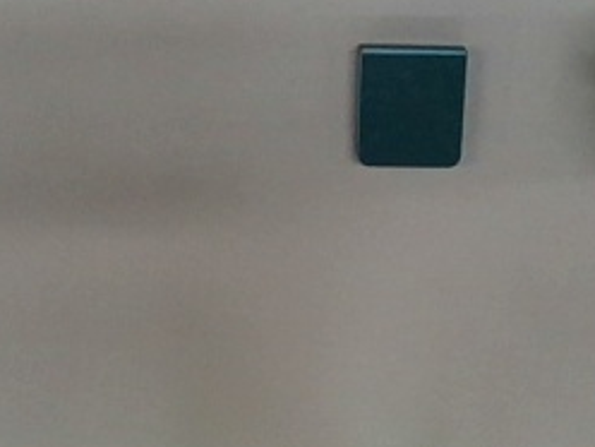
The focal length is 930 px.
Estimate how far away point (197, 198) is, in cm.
67.0
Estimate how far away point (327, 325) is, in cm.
69.3
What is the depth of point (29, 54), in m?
0.646
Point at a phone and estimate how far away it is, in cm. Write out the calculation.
Position in the image: (409, 106)
Edge pixels: (411, 46), (411, 167)
Apparent size = 167 - 46 = 121 px
Physical size ≈ 8.3 cm
Distance = focal length · physical size / apparent size = 930 · 8.3 / 121 = 63.8 cm
